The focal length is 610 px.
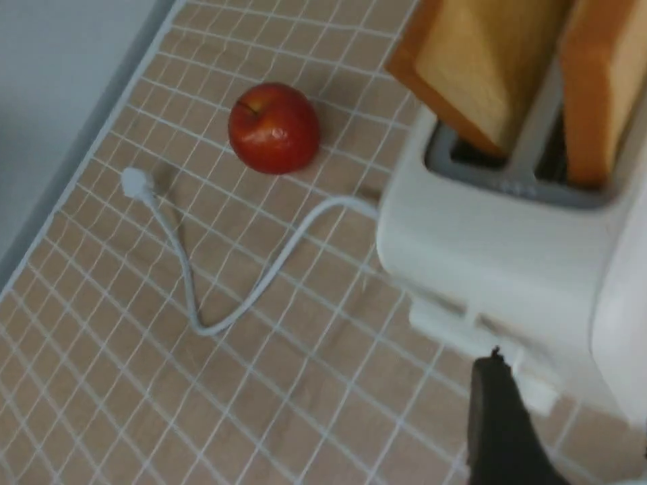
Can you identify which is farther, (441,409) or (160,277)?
(160,277)

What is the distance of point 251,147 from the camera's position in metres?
0.517

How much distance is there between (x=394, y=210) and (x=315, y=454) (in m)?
0.246

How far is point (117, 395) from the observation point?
1.960 feet

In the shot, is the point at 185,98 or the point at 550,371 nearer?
the point at 550,371

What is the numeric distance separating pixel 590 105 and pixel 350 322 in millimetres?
305

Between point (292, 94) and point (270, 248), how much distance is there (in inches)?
5.39

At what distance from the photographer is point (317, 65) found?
60.8cm

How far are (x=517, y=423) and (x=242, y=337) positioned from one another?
458mm

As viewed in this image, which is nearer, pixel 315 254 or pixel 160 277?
pixel 315 254

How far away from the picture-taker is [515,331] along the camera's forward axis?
24.5 cm

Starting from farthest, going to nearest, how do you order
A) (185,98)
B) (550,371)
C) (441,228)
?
1. (185,98)
2. (550,371)
3. (441,228)

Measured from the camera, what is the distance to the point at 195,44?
2.485 ft

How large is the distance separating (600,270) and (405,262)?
8.4cm

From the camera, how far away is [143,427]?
1.838 ft

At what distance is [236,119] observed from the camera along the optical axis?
1.717 ft

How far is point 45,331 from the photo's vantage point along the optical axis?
2.340 feet

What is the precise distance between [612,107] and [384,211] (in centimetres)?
11.0

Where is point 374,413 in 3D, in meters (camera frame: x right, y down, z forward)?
(0.036, 0.122, 0.432)

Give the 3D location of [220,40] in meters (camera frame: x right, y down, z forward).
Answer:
(-0.121, -0.238, 0.729)

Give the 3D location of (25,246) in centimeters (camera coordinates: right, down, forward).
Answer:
(-42.2, 0.6, 88.6)

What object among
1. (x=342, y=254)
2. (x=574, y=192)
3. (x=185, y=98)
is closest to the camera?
(x=574, y=192)

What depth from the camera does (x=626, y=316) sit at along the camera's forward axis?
0.700 ft
